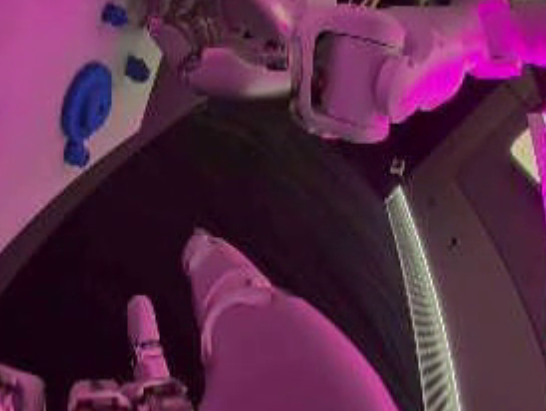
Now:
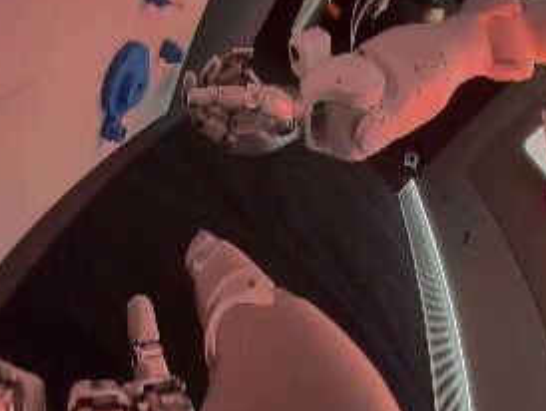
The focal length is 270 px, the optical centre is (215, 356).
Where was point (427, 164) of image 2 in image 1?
[413, 170]
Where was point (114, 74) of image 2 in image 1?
[73, 99]
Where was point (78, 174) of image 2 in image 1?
[43, 201]
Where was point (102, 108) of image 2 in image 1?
[63, 134]
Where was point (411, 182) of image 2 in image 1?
[397, 188]
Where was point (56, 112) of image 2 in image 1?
[12, 145]
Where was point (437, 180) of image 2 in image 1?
[423, 186]
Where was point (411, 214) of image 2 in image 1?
[398, 220]
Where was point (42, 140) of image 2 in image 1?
out of view
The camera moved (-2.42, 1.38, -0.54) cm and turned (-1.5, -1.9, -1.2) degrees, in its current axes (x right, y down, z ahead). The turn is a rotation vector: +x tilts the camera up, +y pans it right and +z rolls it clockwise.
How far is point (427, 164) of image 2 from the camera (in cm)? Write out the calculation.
Same point in image 1: (413, 170)
Lens distortion: too large to triangulate
Estimated depth: about 180.2 cm
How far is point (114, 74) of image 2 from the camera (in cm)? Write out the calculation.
Same point in image 1: (73, 99)
Lens distortion: too large to triangulate
Estimated depth: about 16.9 cm
